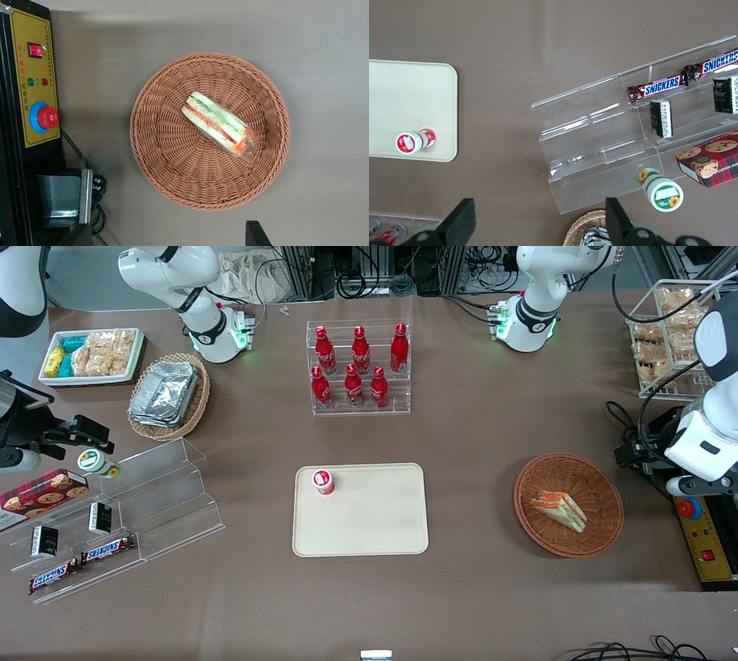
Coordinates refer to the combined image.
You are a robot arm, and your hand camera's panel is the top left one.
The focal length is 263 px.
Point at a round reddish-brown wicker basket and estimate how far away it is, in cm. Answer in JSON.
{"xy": [164, 164], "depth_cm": 54.1}
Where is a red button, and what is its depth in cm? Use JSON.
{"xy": [43, 117], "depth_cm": 47.9}
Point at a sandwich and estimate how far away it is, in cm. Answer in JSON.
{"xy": [221, 121], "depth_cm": 42.6}
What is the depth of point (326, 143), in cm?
52.2
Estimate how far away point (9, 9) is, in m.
0.41
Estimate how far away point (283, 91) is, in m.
0.51
